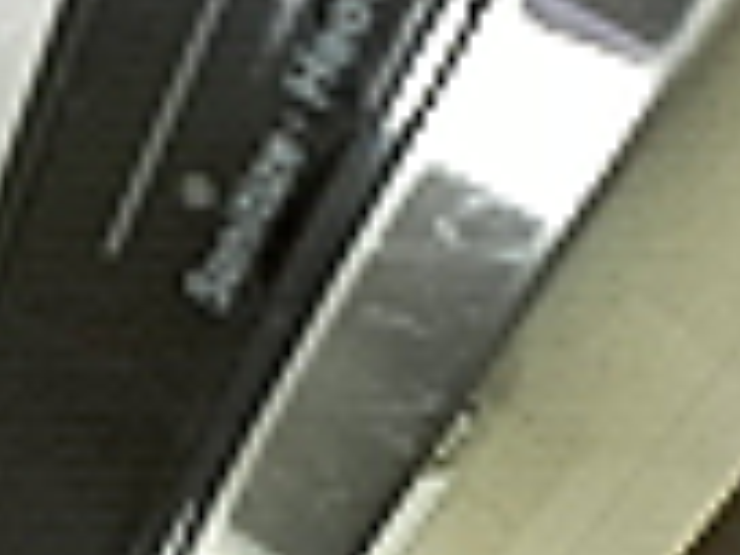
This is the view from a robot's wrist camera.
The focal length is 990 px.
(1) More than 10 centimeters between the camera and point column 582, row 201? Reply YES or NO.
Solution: YES
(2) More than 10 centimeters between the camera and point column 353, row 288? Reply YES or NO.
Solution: YES
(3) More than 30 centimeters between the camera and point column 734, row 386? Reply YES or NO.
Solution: YES
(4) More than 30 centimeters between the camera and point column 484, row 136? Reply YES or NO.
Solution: NO
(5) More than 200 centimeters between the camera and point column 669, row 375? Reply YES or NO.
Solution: NO
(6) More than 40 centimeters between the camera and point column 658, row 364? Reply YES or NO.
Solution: YES
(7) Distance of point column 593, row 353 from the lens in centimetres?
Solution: 86.6 centimeters
